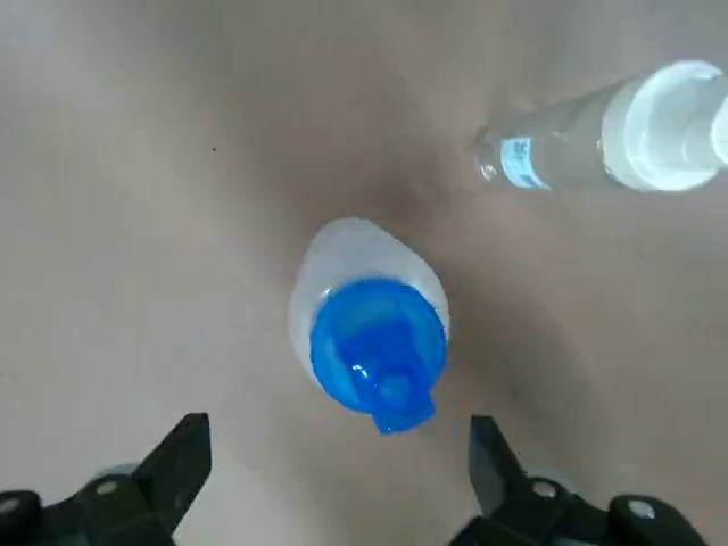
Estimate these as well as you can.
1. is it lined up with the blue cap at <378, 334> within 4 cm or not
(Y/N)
Y
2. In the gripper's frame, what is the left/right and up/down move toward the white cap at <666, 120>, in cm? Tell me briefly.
Move 14.3 cm right and 11.6 cm up.
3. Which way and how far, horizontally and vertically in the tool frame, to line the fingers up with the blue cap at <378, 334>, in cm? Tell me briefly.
Move 1.3 cm right and 2.3 cm up.
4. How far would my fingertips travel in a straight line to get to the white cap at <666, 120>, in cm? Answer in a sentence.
The distance from the fingertips to the white cap at <666, 120> is 19.3 cm.
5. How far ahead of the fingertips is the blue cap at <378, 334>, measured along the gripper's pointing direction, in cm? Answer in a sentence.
Projected onto the approach axis, the distance from the fingertips to the blue cap at <378, 334> comes to 3.6 cm.
